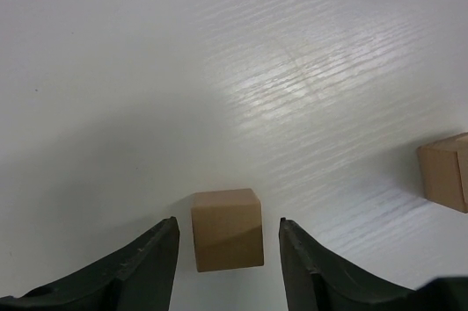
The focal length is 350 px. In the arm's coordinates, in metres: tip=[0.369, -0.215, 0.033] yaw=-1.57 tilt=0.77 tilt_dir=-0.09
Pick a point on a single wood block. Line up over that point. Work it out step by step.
Single wood block: at (228, 230)
Going straight down, the gripper lands at: (227, 227)
Offset right in the image ≈ 0.000 m
Offset up in the image ≈ 0.000 m
Image right, in the arm's axes = (cos(yaw), sin(yaw)) = (cos(-1.57), sin(-1.57)) = (0.001, -1.000)
Image up, in the arm's axes = (-sin(yaw), cos(yaw)) = (1.000, 0.001)
Move = offset right * image right + offset up * image up = 0.000 * (0.001, -1.000) + 0.000 * (1.000, 0.001) = (0.000, 0.000) m
Target = tip + move = (0.369, -0.215) + (0.000, 0.000) = (0.369, -0.215) m
Distance to move = sqrt(0.000^2 + 0.000^2) = 0.000 m
Lined up already (within 0.02 m)? 0.000 < 0.02, so yes
